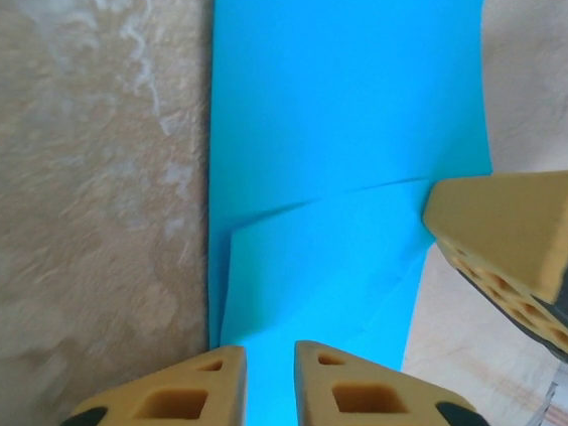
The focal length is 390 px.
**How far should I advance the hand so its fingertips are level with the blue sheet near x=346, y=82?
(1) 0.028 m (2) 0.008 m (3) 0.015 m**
(1)

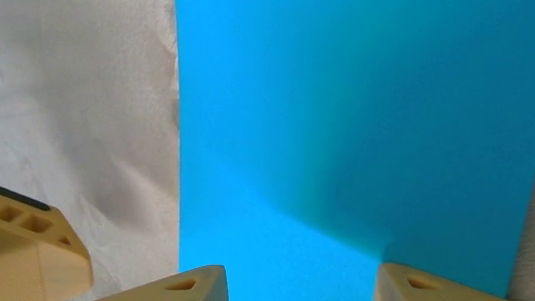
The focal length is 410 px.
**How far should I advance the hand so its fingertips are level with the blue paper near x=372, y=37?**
0.011 m.

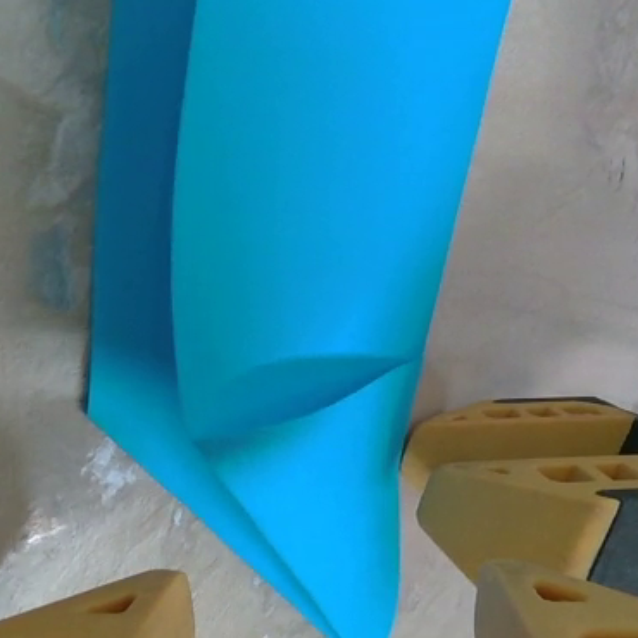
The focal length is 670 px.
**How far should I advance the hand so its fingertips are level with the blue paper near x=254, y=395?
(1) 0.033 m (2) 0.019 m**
(1)

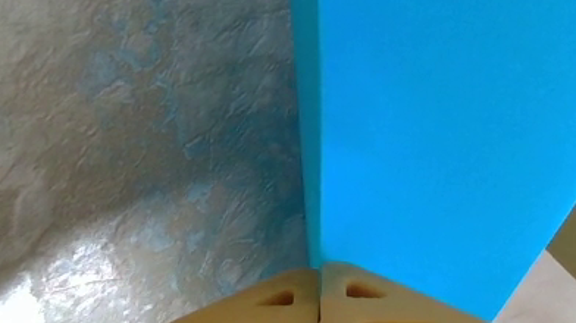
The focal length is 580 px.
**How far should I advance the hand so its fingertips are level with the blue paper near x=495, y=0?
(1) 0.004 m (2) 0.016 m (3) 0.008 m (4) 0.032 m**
(4)

